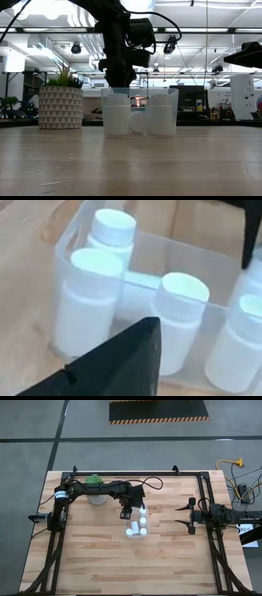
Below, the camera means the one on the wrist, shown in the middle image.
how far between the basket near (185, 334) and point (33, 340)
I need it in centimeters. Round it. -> Around 12 cm
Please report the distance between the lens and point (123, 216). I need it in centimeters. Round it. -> Around 36 cm
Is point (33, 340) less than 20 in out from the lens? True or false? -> True
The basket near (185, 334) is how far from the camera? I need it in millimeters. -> Around 280 mm
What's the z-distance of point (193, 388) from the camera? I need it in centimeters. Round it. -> Around 31 cm
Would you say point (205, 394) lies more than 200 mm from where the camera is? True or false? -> True
